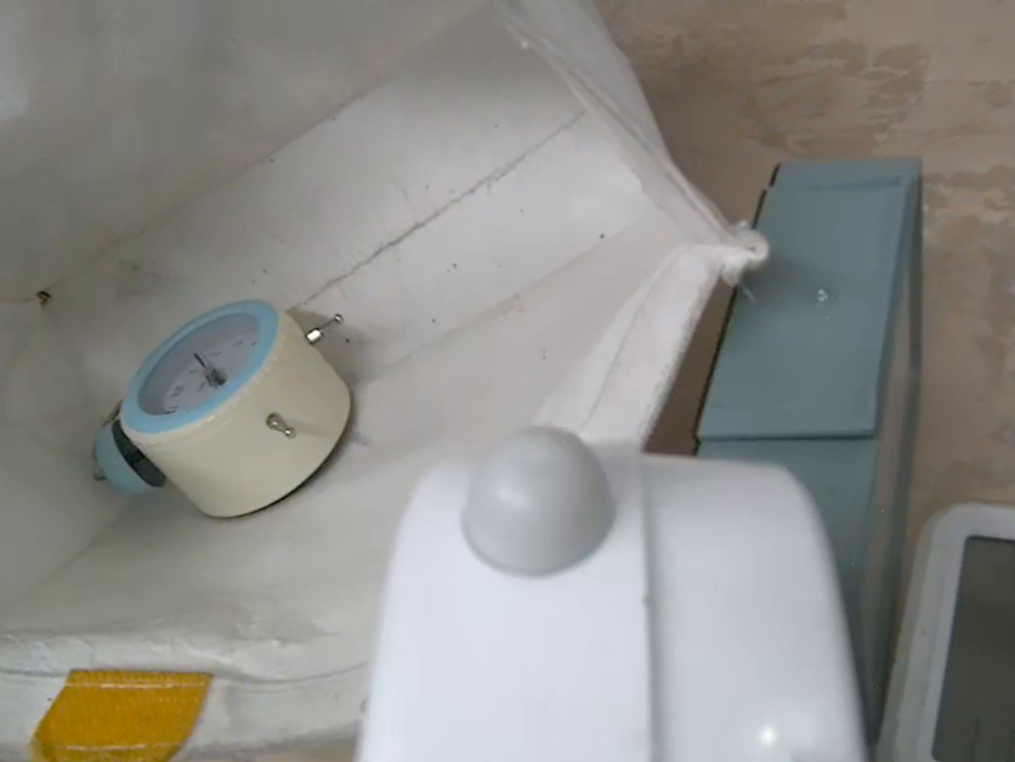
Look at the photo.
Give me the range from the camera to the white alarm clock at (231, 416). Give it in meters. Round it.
0.34 metres
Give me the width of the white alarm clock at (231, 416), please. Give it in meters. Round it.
0.09 metres
